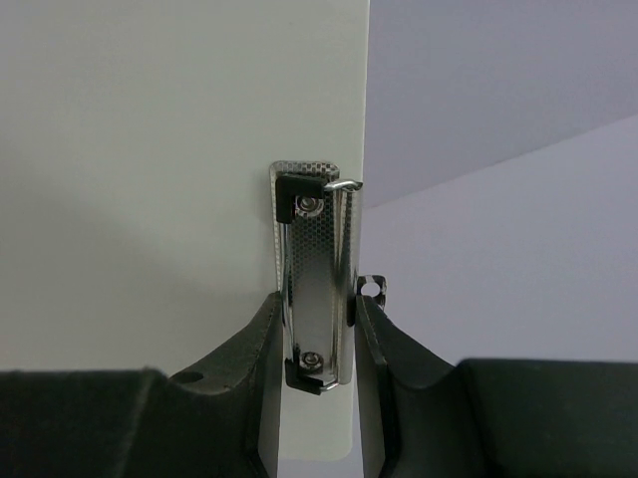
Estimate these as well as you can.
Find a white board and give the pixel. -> [151, 179]
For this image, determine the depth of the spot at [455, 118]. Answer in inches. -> The depth is 19.1 inches.
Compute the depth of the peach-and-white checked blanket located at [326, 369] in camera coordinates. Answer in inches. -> I can't answer that: there isn't a peach-and-white checked blanket in the photo.
